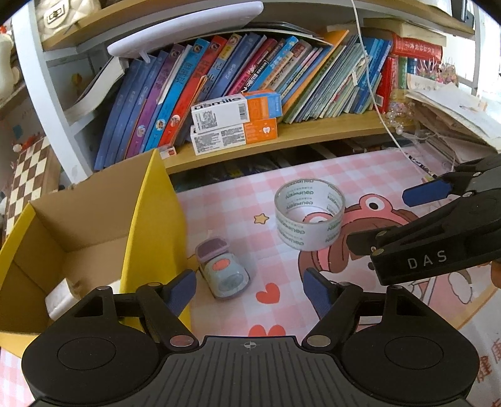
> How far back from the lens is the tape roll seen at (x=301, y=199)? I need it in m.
roughly 0.310 m
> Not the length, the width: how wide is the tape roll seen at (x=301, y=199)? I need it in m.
roughly 0.074 m
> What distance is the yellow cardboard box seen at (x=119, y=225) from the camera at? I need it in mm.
roughly 300 mm
